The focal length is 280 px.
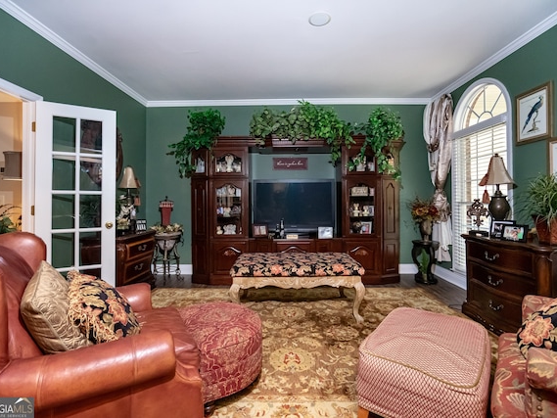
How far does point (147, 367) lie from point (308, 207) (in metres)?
3.36

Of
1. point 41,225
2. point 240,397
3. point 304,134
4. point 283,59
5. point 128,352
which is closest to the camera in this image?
point 128,352

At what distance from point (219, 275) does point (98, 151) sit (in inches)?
84.9

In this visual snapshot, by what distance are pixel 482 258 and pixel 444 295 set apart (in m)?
1.02

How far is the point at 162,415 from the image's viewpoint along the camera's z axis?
1214 millimetres

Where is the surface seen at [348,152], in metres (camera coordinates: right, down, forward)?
(1.03, -0.82, 4.07)

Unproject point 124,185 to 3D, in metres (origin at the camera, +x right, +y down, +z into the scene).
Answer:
(-1.99, -0.31, 3.71)

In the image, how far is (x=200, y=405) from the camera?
1.28 meters

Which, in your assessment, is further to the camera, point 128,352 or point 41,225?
point 41,225

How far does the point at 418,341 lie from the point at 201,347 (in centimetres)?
113

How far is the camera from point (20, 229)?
9.23ft

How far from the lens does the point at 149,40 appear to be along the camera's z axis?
2897 millimetres

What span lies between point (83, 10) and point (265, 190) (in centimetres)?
276

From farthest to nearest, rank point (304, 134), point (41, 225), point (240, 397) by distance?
point (304, 134), point (41, 225), point (240, 397)

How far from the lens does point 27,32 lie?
8.47 feet

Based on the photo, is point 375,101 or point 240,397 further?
point 375,101

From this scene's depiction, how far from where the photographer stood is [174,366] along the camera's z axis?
1.16 meters

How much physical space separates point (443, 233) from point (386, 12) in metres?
2.95

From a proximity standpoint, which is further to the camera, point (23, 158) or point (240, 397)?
point (23, 158)

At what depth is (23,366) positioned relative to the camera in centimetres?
101

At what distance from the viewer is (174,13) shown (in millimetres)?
2461

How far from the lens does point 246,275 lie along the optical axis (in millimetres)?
2652

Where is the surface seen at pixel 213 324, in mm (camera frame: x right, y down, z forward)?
(-377, 677, 1663)
